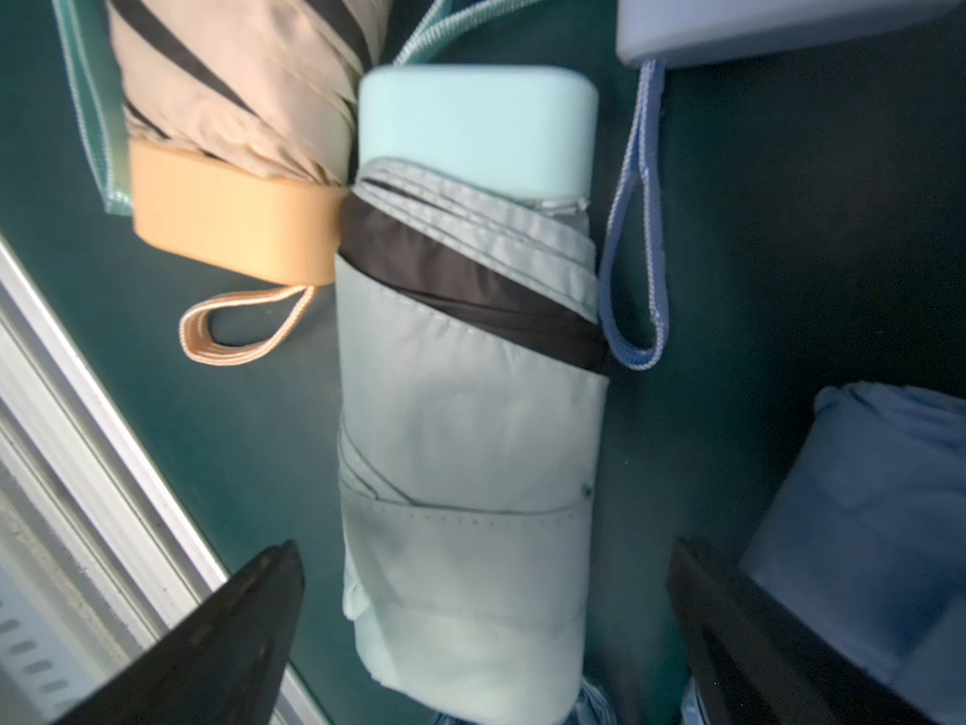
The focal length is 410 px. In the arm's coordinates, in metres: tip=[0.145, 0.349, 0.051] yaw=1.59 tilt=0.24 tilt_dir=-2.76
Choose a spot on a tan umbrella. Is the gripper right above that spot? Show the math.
Tan umbrella: at (239, 94)
Where the gripper would land: (500, 581)
Error right in the picture ≈ -0.053 m
Error up in the picture ≈ 0.097 m
Picture right, in the arm's axes = (cos(yaw), sin(yaw)) = (cos(1.59), sin(1.59)) = (-0.019, 1.000)
Picture up, in the arm's axes = (-sin(yaw), cos(yaw)) = (-1.000, -0.019)
Move = error right · picture right + error up · picture up = -0.053 · (-0.019, 1.000) + 0.097 · (-1.000, -0.019) = (-0.096, -0.055) m
New position = tip + move = (0.145, 0.349) + (-0.096, -0.055) = (0.049, 0.294) m
Length of the move = √((-0.096)² + (-0.055)²) = 0.111 m
Lined up (within 0.02 m)? 0.111 ≥ 0.02, so no
